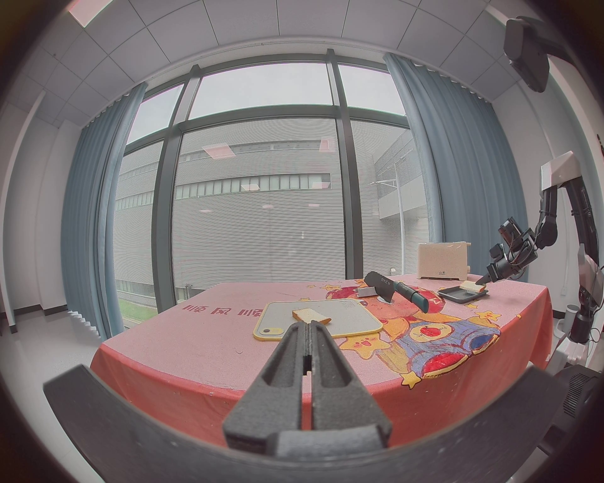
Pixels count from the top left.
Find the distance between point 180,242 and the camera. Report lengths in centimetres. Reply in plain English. Its depth is about 117.0 cm.
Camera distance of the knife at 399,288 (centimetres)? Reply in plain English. Somewhere near 37.4 cm.
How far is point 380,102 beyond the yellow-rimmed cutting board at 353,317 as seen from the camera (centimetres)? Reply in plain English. By about 81.3 cm.
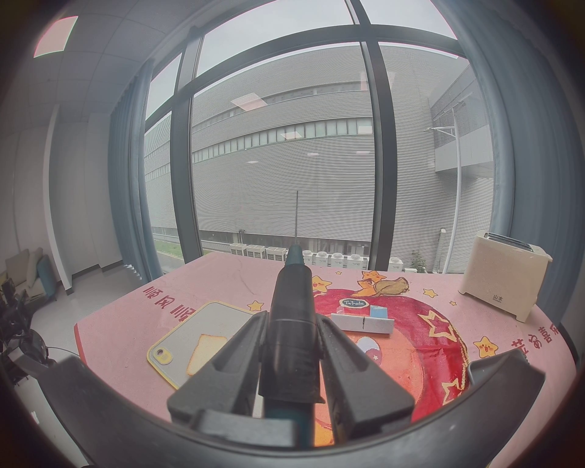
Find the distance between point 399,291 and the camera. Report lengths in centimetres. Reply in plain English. Its depth is about 35.0 cm.
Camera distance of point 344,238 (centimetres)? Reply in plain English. Somewhere near 90.8 cm.
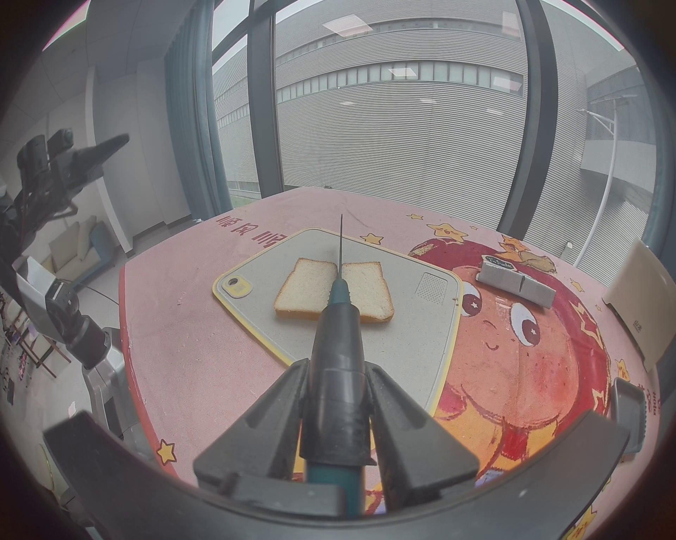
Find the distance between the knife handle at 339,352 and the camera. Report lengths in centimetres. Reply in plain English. Its depth is about 7.2 cm.
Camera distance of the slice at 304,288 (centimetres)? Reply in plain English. Somewhere near 18.0 cm.
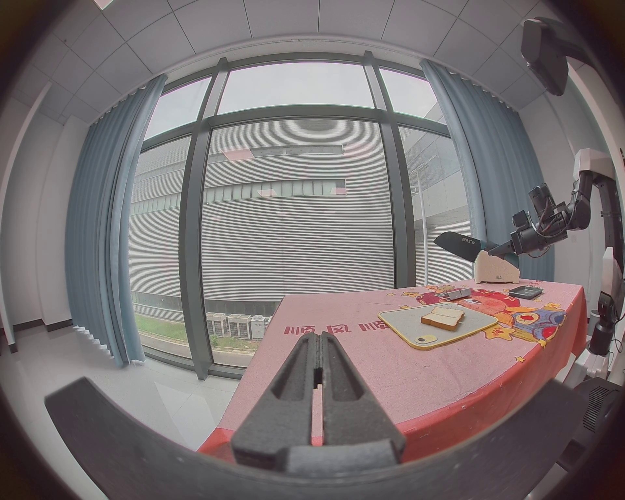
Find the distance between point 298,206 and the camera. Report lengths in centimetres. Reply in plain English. Its depth is about 114.5 cm.
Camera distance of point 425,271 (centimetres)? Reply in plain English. Somewhere near 112.0 cm.
